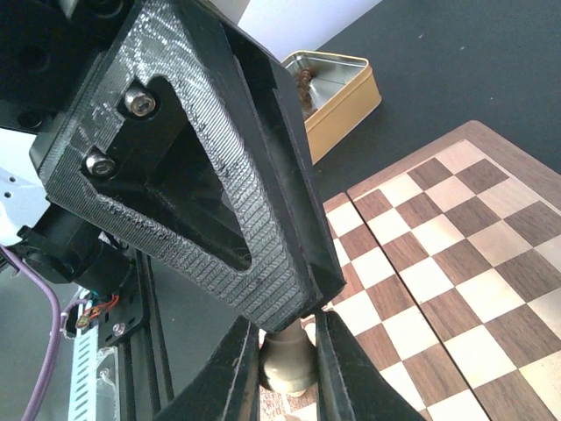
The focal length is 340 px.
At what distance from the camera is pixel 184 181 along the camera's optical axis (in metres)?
0.115

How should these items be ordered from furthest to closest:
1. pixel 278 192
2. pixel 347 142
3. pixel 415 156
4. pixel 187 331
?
pixel 347 142
pixel 187 331
pixel 415 156
pixel 278 192

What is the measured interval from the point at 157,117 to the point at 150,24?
0.021m

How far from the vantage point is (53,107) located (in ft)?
0.303

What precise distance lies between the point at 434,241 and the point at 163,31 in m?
0.258

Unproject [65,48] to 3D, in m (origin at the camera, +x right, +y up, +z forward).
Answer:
(-0.053, 0.040, 0.084)

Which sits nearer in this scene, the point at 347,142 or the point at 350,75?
the point at 347,142

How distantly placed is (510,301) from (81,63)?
0.862ft

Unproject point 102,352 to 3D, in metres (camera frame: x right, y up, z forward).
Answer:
(-0.211, -0.170, 0.410)

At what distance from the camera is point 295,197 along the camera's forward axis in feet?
0.302

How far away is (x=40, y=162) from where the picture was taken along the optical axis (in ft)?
0.318

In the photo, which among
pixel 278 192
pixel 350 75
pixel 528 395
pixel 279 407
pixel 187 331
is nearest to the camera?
pixel 278 192

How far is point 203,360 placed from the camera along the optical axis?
337 millimetres

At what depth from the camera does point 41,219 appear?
0.363 metres

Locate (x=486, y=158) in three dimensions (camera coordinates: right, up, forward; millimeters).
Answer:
(184, 47, 298)

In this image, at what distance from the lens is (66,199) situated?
0.094m

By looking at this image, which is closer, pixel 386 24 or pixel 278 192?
pixel 278 192

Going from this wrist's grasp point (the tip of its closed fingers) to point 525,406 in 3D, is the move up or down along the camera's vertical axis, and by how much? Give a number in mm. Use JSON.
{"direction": "down", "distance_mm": 75}

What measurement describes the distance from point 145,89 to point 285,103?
0.131ft

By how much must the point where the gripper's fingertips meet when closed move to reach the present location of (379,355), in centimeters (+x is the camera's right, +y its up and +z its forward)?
(6.9, -6.8, 14.5)

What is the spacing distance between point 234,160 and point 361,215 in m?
0.266

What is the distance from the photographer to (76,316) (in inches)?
18.86

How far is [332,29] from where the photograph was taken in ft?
2.363

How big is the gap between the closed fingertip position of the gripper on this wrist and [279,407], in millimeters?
192

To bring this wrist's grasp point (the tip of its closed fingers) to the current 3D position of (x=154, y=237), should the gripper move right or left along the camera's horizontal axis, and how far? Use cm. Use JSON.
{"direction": "left", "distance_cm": 3.4}

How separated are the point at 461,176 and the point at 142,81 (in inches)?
11.53

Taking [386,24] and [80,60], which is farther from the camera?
[386,24]
